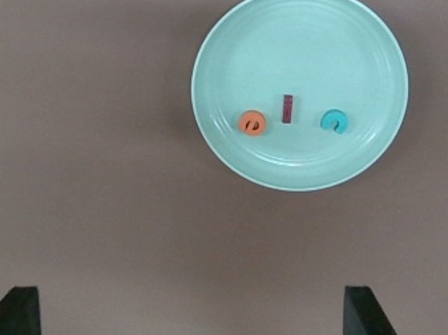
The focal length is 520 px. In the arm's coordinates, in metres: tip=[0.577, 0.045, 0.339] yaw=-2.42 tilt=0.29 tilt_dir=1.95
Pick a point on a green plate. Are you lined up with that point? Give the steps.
Green plate: at (302, 32)
Going straight down, the gripper lands at: (250, 42)
Gap right in the image ≈ 0.048 m
Gap up in the image ≈ 0.009 m
Image right, in the arm's axes = (cos(yaw), sin(yaw)) = (cos(-2.42), sin(-2.42)) = (-0.751, -0.661)
Image up, in the arm's axes = (-sin(yaw), cos(yaw)) = (0.661, -0.751)
Move = gap right * image right + gap up * image up = 0.048 * (-0.751, -0.661) + 0.009 * (0.661, -0.751) = (-0.030, -0.038) m
Goal = tip + move = (0.577, 0.045) + (-0.030, -0.038) = (0.547, 0.007) m
Length of the move = sqrt((-0.030)^2 + (-0.038)^2) = 0.048 m
Lined up (within 0.02 m)? 0.048 >= 0.02, so no
